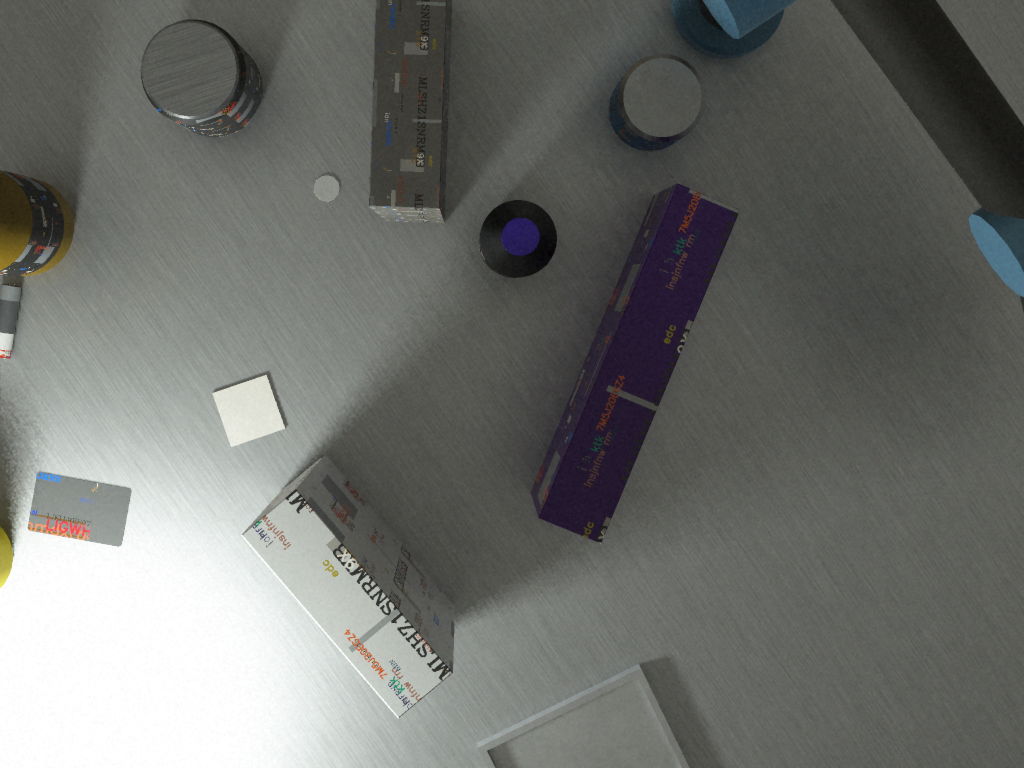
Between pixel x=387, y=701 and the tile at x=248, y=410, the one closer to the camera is pixel x=387, y=701.
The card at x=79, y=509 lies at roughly 1.63 m from the camera.
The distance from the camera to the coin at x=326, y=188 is 1.62 m.
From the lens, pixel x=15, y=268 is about 1.50 m away.
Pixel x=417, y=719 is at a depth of 1.65 m.
